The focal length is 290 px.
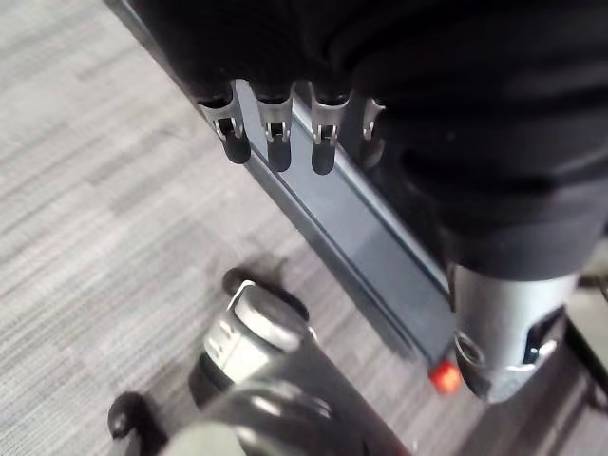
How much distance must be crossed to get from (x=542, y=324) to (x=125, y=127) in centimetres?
74.0

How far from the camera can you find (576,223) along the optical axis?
60 mm

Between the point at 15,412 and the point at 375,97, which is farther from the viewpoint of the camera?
the point at 15,412

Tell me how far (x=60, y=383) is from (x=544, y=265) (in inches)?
28.42

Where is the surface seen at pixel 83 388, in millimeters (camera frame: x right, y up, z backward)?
(-416, -273, -520)

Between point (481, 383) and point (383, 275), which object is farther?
point (383, 275)

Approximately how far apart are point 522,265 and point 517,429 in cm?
86.3

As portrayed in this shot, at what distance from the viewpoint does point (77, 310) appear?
1.766ft

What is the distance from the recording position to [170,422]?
53.6 cm

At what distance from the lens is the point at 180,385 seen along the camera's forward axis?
1.805 feet

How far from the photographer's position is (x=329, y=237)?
1.624ft

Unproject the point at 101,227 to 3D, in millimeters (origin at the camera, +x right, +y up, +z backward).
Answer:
(-417, 18, -568)

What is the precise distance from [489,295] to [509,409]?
2.705ft

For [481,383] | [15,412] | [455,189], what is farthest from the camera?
[15,412]

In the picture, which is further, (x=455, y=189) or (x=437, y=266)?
(x=437, y=266)

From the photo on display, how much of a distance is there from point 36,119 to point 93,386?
0.534 m

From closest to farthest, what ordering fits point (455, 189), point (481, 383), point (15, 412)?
point (455, 189), point (481, 383), point (15, 412)

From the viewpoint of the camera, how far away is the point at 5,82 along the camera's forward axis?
1.892 feet

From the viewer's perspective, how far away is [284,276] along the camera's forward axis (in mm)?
626

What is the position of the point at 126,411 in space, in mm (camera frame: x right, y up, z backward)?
(-334, -313, -516)

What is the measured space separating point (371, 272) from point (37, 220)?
634mm

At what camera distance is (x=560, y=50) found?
4.2 centimetres

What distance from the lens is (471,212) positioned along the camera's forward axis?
6.7cm
